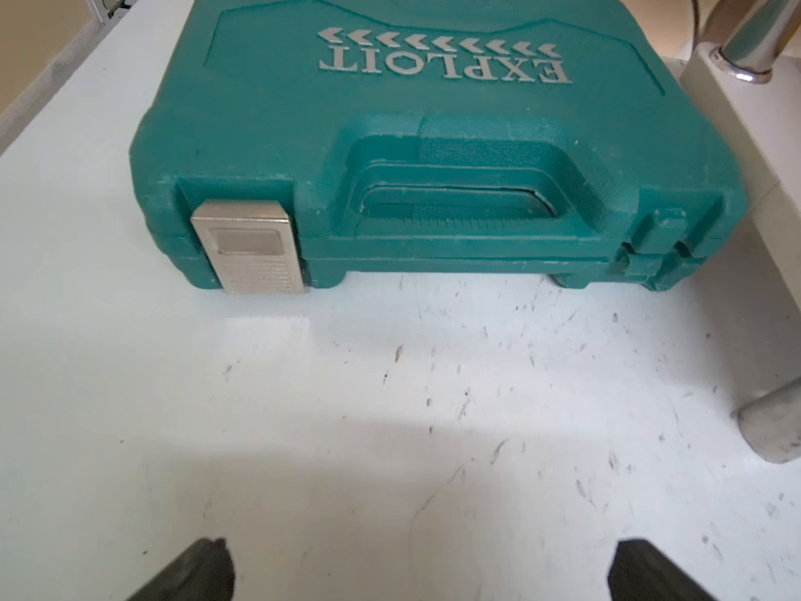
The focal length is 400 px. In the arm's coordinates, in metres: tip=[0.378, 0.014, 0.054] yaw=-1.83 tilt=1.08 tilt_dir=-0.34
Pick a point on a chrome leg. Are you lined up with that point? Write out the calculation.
Chrome leg: pixel (800, 418)
Spot straight below the gripper: (405, 578)
Offset right in the image ≈ 0.145 m
Offset up in the image ≈ 0.048 m
Image right, in the arm's axes = (cos(yaw), sin(yaw)) = (cos(-1.83), sin(-1.83)) = (-0.256, -0.967)
Image up, in the arm's axes = (-sin(yaw), cos(yaw)) = (0.967, -0.256)
Move = offset right * image right + offset up * image up = 0.145 * (-0.256, -0.967) + 0.048 * (0.967, -0.256) = (0.009, -0.153) m
New position = tip + move = (0.378, 0.014) + (0.009, -0.153) = (0.387, -0.139) m
Length of the move = sqrt(0.009^2 + (-0.153)^2) = 0.153 m
Lined up (within 0.02 m)? 0.153 >= 0.02, so no
